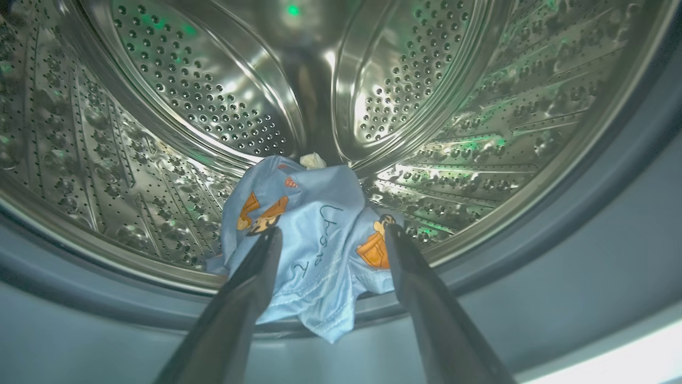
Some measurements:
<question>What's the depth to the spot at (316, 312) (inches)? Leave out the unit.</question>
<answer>6.2</answer>
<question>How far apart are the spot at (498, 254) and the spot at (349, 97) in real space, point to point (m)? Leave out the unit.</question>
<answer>0.277</answer>
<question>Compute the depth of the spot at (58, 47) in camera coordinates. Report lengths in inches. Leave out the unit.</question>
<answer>8.1</answer>
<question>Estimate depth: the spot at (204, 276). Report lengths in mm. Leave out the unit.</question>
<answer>186</answer>
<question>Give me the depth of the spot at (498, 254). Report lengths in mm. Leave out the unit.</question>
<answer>156</answer>
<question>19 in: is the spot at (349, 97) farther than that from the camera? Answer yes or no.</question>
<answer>No.</answer>
